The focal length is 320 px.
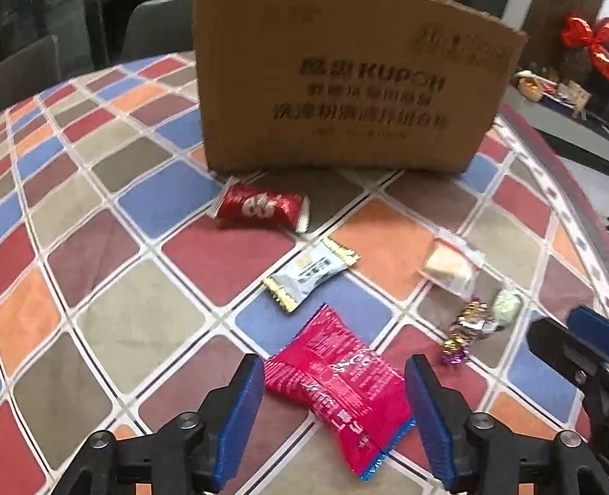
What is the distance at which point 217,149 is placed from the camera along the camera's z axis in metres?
0.221

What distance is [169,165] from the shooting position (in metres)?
0.253

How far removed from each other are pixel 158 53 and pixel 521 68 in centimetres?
236.7

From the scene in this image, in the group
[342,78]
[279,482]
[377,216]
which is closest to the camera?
[279,482]

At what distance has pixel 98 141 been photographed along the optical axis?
0.282m

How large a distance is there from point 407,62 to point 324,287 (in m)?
0.159

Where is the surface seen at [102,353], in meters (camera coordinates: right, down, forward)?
(-0.122, 0.058, 0.152)

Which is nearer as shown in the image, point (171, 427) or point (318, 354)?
point (171, 427)

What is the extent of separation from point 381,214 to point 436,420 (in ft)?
0.574

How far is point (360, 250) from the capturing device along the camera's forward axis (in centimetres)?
20.7

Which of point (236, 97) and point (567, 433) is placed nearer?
point (567, 433)

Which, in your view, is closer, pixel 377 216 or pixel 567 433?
pixel 567 433

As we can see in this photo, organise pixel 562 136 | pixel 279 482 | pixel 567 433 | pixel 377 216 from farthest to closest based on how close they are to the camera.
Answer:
pixel 562 136
pixel 377 216
pixel 279 482
pixel 567 433

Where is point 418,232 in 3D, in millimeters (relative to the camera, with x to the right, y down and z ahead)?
(83, -12, 221)

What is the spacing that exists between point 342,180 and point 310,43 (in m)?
0.114

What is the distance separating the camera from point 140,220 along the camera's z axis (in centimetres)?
21.4

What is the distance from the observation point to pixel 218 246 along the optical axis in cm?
20.2

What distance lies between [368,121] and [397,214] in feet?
0.242

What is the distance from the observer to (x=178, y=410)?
13.8 cm

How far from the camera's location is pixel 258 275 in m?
0.191

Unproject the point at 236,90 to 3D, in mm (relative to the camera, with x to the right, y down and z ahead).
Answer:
(-46, -103, 185)

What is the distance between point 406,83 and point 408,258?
124mm

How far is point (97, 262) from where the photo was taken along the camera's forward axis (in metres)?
0.189
